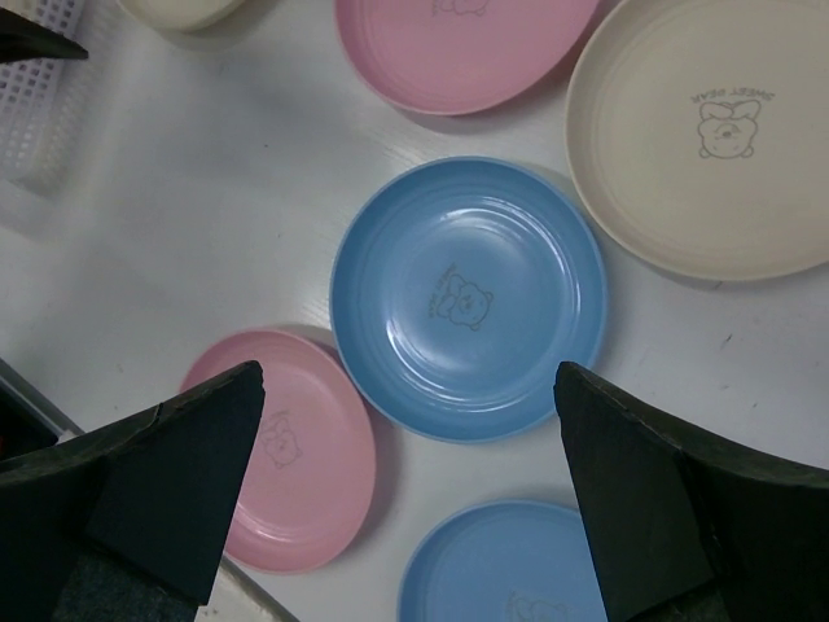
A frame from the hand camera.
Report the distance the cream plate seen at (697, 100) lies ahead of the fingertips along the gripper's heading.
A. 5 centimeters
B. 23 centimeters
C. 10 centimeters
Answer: B
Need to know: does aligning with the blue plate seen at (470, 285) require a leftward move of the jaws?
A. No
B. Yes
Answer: A
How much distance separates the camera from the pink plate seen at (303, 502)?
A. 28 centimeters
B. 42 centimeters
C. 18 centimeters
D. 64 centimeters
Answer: B
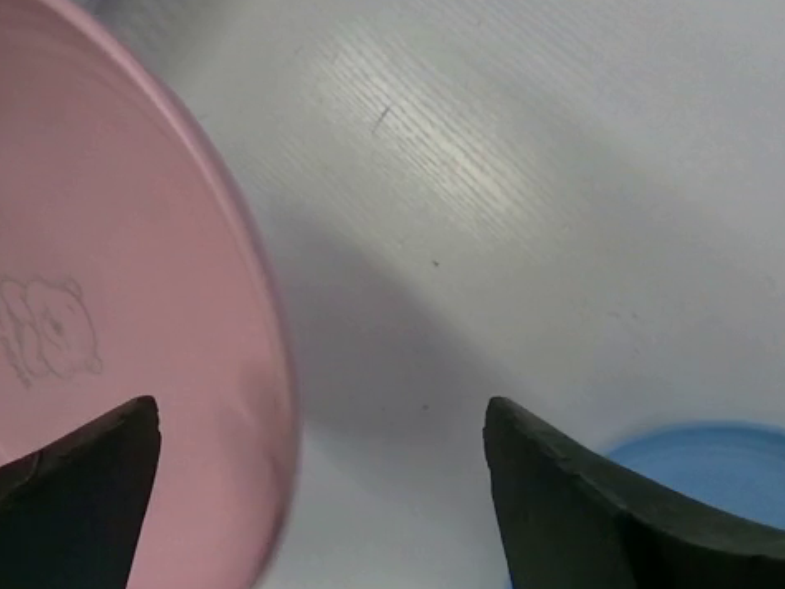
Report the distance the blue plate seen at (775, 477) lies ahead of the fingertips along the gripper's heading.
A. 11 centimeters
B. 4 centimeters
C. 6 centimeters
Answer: C
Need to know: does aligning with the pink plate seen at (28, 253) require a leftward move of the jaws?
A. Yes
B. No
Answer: A
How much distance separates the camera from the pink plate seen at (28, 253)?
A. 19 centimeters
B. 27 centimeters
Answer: A
